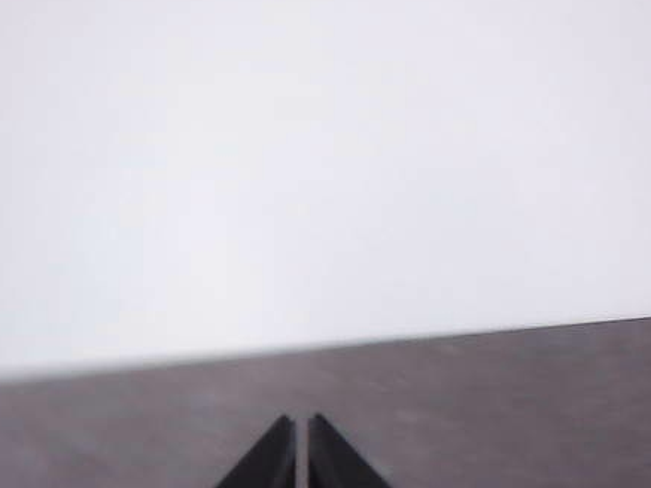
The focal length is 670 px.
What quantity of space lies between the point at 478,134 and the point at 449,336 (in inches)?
8.56

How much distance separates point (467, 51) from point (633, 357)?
1.096 ft

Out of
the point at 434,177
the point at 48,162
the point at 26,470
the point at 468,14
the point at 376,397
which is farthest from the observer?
the point at 48,162

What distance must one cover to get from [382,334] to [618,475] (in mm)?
351

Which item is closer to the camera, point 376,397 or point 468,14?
point 376,397

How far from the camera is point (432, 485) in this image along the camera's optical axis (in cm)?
46.1

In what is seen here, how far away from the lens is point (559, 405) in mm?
555

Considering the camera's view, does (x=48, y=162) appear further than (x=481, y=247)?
Yes

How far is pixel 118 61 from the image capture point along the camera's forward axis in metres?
0.747

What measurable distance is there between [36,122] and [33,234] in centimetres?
13.5

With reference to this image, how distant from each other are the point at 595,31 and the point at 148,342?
59.8cm

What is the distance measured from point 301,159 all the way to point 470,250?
207mm

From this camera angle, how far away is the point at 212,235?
780mm

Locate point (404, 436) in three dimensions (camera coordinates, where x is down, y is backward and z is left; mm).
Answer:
(153, -531, -63)

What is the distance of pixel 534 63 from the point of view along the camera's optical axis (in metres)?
0.680

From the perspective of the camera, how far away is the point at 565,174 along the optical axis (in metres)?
0.700

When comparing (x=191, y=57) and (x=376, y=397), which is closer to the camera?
(x=376, y=397)

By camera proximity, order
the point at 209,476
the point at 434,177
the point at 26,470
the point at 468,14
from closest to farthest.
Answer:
the point at 209,476, the point at 26,470, the point at 468,14, the point at 434,177

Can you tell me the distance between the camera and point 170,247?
792 mm

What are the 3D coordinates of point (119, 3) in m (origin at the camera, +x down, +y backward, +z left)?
(-0.258, -0.731, 0.221)

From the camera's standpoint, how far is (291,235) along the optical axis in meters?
0.764

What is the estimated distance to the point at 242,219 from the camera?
2.523ft

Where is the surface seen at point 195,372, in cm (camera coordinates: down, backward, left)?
(13.8, -71.2, 13.9)
